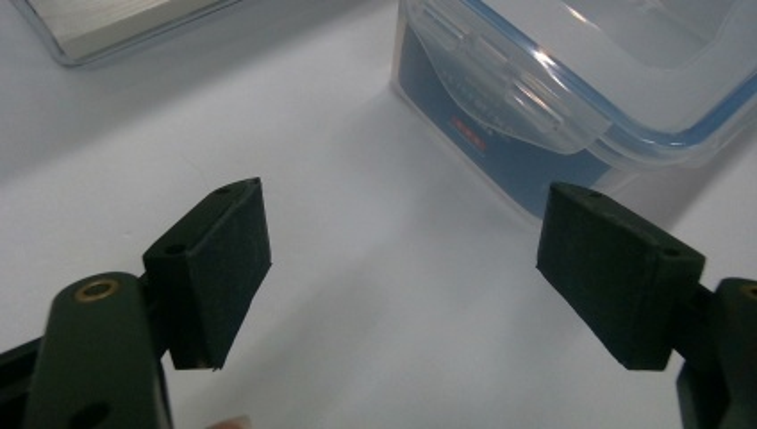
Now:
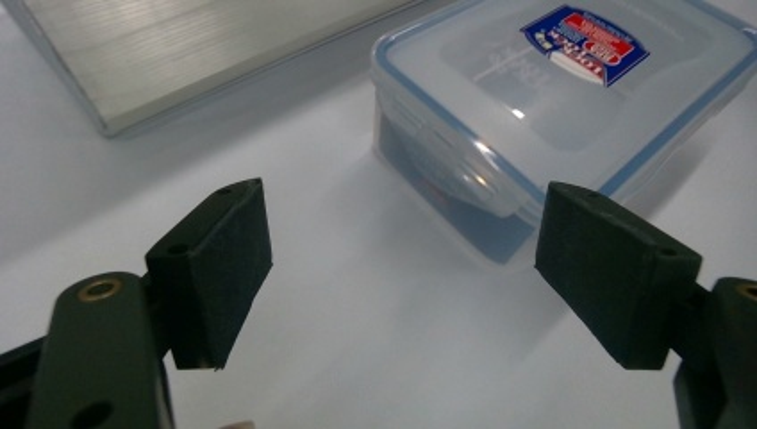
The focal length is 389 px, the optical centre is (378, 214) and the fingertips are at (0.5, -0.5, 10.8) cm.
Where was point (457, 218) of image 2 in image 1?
[497, 166]
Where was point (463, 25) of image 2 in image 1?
out of view
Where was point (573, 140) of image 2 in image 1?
[665, 53]
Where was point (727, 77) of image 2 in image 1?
out of view
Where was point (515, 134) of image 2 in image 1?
[589, 43]
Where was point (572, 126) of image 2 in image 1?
[662, 35]
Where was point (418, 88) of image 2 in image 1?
out of view
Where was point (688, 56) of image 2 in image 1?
out of view
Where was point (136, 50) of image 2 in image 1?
out of view
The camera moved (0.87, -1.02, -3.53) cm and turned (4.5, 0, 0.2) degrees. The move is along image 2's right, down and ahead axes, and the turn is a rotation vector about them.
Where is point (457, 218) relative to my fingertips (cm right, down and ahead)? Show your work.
Match in image 1: (497, 166)
Lens distortion: small
Without the rotation = (497, 166) rotated by (-4.5, 0, -0.2) degrees = (496, 196)
Parallax in x = 496 - 457 = 39 px
Pixels from centre = 496 - 378 = 118 px
Depth = (focal length · move right - pixels from centre · move ahead) / parallax = (389 · 0.87 - 118 · (-3.53)) / 39 = (338.43 - (-416.54)) / 39 = 754.97 / 39 = 19.4 cm
Right of the camera = (x - centre x) · depth / focal length = (457 - 378) · 19.4 / 389 = 3.9 cm
Down from the camera = (y - centre y) · depth / focal length = (218 - 214) · 19.4 / 389 = 0.2 cm
Offset = (right, down, depth) - fingertips = (3.9, 0.2, 19.4) - (0.5, -0.5, 10.8) = (3.4, 0.7, 8.6) cm
Between the fingers? no
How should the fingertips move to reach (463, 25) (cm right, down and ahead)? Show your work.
Match in image 1: out of view, so can't triangulate
Estimated depth ≈ 18.9 cm
Right of the camera = (x - centre x) · depth / focal length = (463 - 378) · 18.9 / 389 = 4.1 cm
Down from the camera = (y - centre y) · depth / focal length = (25 - 214) · 18.9 / 389 = -9.2 cm
Offset = (right, down, depth) - fingertips = (4.1, -9.2, 18.9) - (0.5, -0.5, 10.8) = (3.6, -8.7, 8.1) cm
Between the fingers? no
